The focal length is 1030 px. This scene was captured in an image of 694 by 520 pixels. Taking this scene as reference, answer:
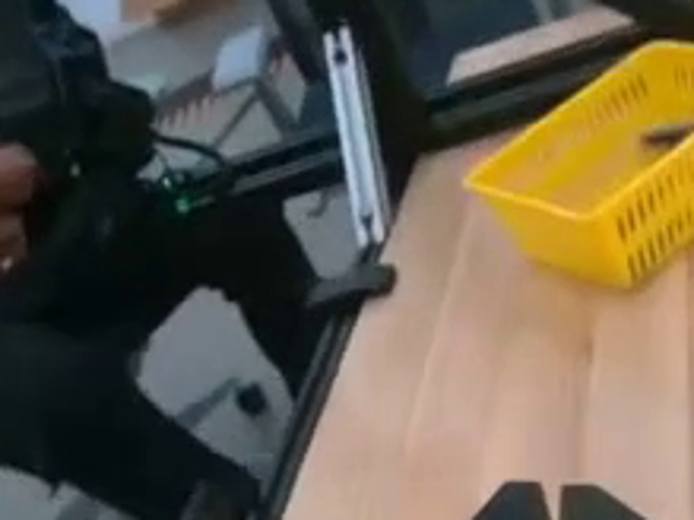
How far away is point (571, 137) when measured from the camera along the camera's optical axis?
0.577m

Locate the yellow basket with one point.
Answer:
[635, 156]

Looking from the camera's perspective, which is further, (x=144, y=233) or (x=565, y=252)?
(x=144, y=233)

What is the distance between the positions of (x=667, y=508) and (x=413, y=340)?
20.9 centimetres

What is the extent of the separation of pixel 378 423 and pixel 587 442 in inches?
4.70

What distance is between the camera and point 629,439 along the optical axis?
16.38 inches

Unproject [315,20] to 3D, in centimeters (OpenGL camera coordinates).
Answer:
(-1.9, 16.1, -71.8)

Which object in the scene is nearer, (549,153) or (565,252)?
(565,252)

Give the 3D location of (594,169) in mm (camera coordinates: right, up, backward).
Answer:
(143, 52, -583)

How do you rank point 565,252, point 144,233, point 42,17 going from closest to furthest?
point 565,252 < point 42,17 < point 144,233

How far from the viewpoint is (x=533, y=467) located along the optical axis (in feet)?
1.407

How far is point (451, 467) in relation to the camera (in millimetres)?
454

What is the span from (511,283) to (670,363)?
0.428ft

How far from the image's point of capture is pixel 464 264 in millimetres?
603

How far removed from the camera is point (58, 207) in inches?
34.51

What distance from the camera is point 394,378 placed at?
1.753 ft

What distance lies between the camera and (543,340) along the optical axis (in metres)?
0.502

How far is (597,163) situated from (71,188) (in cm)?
44.9
